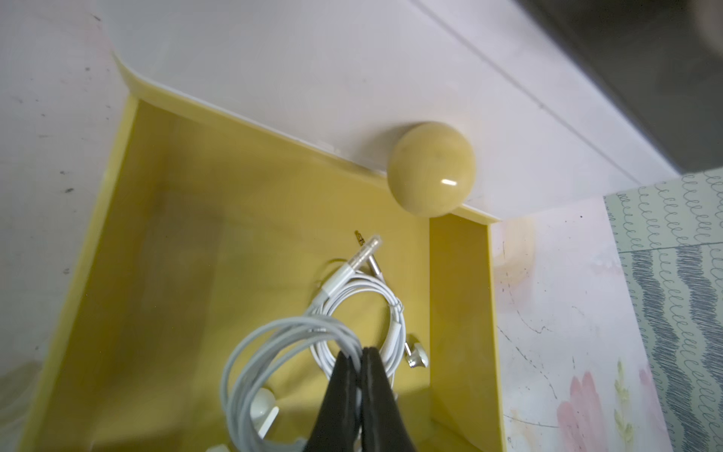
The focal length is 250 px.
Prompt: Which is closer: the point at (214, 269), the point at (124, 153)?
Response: It looks like the point at (124, 153) is nearer.

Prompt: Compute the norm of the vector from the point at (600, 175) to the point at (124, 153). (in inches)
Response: I'd say 6.7 inches.

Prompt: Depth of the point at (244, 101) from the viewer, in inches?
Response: Around 3.1 inches.

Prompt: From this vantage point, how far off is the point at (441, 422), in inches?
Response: Roughly 7.1 inches.

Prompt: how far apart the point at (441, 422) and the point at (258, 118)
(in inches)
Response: I get 8.4 inches.

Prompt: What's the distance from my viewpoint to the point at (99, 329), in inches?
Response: It's about 3.6 inches away.

